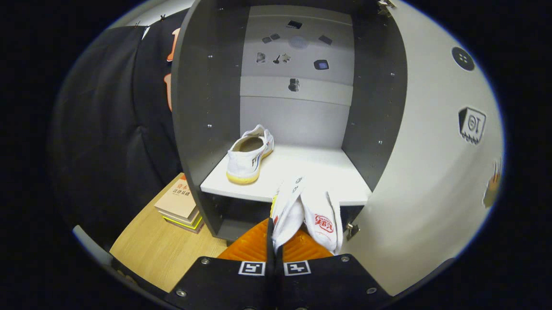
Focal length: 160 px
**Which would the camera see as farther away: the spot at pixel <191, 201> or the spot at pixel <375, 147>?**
the spot at pixel <191, 201>

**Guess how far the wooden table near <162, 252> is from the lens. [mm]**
approx. 310 millimeters

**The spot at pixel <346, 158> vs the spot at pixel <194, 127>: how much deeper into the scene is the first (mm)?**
approx. 184 millimeters

